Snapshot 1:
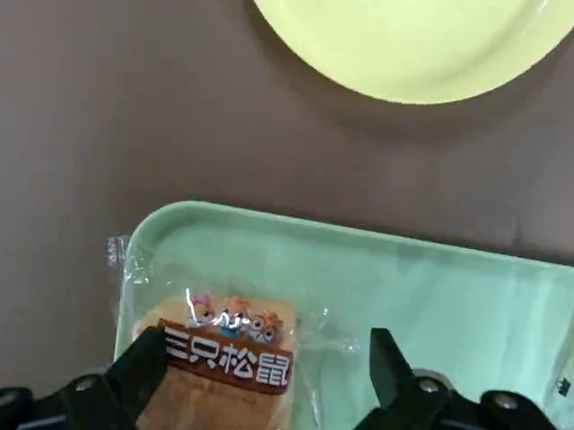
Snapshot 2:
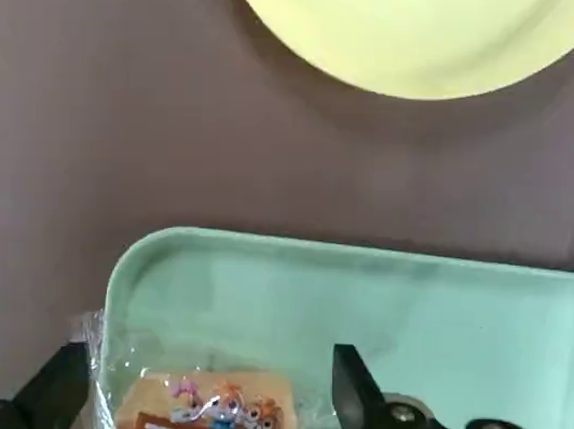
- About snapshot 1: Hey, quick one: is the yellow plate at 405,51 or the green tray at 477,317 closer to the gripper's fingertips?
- The green tray.
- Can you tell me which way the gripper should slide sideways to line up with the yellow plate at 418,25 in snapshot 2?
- Right.
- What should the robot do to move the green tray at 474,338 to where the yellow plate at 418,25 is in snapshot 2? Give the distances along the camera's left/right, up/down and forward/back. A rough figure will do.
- Left 4 centimeters, up 14 centimeters and back 2 centimeters.
